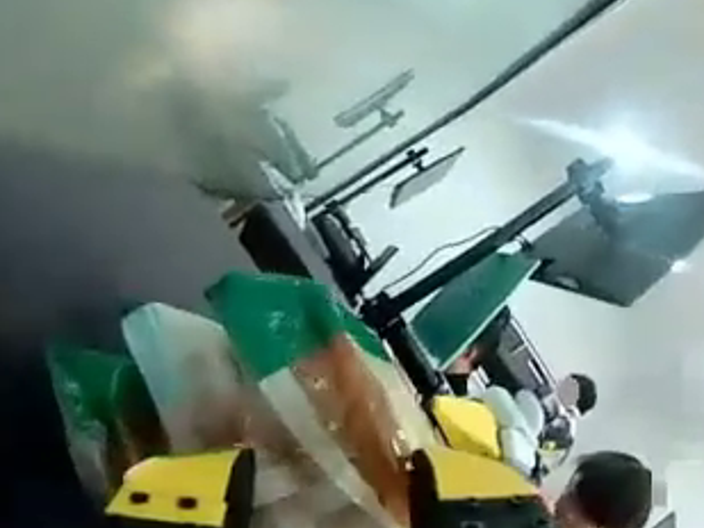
Prompt: If you measured straight from the spot at (331, 508) to the spot at (133, 294) with a ruler, what would you get (cm)?
Response: 19.4 centimetres.

Prompt: How far does the spot at (691, 249) lie from the point of view of this shot (cm)?
Response: 68.1 centimetres.

Prompt: For this image, determine the depth of the spot at (481, 258). I need it in cm.
Response: 101.0 centimetres.

Prompt: Compute the depth of the spot at (137, 438) in camera coordinates. I need it in cm.
Response: 13.0 centimetres.

Prompt: Please compute the straight-line distance between the spot at (137, 438) and the spot at (593, 242). I need it in cm.
Response: 104.1 centimetres.

Prompt: Estimate the distance that separates the spot at (481, 258) and the spot at (137, 449). I need it in cm.
Response: 94.9 centimetres.

